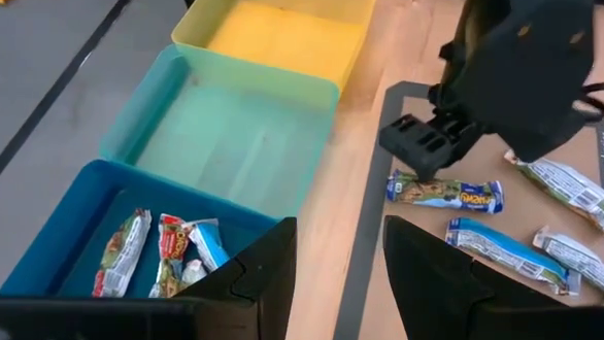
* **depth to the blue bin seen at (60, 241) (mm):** 376
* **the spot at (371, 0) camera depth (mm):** 486
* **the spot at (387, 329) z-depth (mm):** 351
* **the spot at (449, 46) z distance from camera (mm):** 280
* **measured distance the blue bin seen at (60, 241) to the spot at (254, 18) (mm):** 432
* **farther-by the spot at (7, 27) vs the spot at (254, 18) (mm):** 1348
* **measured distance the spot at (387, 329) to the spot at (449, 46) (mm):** 283
